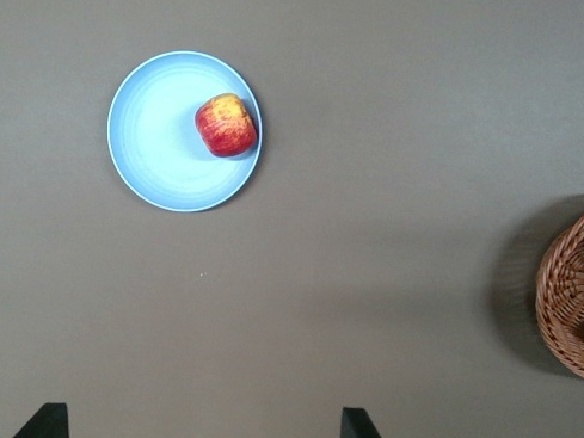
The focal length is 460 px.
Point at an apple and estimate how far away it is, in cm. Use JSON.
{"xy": [223, 122], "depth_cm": 53.2}
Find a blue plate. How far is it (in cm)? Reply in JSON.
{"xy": [160, 153], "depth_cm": 61.4}
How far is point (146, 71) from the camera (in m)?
0.587
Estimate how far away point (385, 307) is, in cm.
63.6
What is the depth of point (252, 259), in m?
0.638
